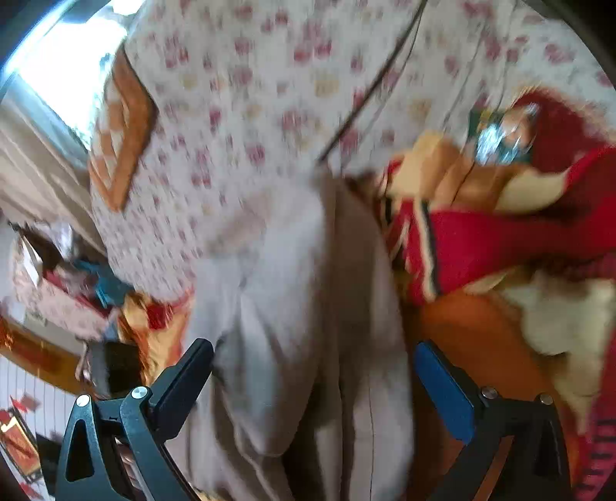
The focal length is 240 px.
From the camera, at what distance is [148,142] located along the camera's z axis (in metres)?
0.324

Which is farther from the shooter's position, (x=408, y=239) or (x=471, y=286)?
(x=408, y=239)

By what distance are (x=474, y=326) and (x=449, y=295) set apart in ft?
0.088

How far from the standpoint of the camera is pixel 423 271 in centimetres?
14.1

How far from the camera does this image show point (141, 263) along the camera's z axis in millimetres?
641

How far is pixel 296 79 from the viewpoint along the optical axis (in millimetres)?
200

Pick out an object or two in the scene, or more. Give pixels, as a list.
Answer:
- garment (292,308)

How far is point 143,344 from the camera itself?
2.084ft

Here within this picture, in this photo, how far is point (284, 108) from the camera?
0.733 ft

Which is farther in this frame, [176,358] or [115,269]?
[115,269]

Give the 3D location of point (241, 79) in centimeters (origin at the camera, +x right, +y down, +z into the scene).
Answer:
(-9.1, -25.6, 22.6)

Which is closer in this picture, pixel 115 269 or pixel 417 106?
pixel 417 106

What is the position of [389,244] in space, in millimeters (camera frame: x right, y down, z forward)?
(63, -23, 181)

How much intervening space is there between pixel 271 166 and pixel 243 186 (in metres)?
0.057

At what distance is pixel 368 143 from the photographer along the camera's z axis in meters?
0.213

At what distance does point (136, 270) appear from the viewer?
2.260 feet

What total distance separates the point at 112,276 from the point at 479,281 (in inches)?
56.49

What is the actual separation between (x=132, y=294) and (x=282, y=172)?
813mm
